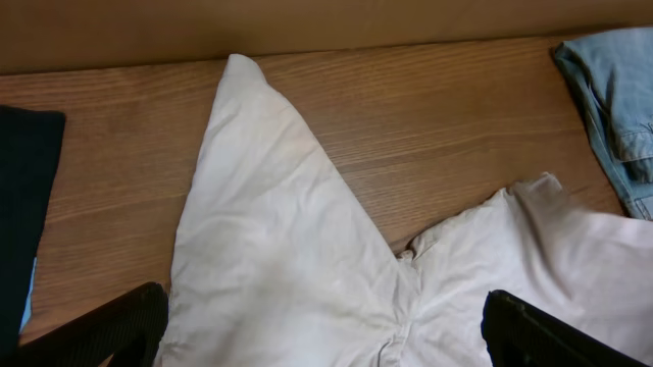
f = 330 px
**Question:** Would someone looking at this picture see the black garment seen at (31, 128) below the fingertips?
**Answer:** no

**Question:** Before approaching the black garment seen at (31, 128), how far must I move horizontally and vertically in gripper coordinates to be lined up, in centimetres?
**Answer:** left 31.2 cm and down 2.8 cm

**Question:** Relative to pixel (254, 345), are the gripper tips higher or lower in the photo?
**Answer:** higher

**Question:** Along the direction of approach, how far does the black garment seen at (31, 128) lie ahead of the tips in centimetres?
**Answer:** 26.4 cm

